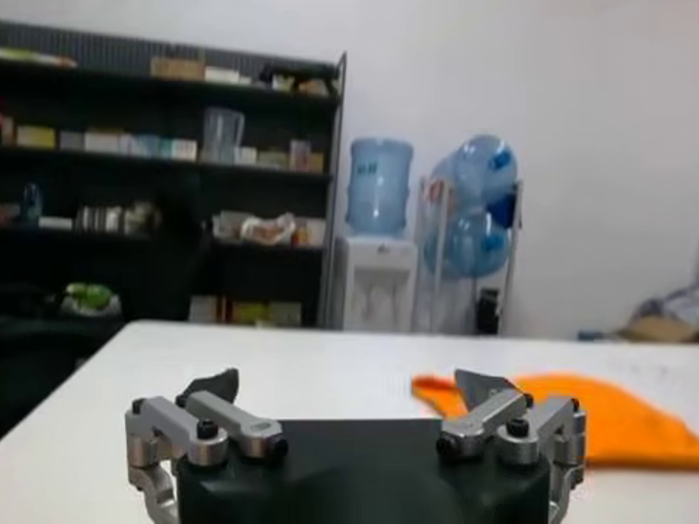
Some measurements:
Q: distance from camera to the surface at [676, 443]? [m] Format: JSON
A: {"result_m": 0.51}
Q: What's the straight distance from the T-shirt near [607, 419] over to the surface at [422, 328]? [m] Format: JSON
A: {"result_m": 1.82}
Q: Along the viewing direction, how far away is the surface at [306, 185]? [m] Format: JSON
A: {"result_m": 2.16}
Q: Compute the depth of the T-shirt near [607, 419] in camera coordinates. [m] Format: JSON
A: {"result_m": 0.56}
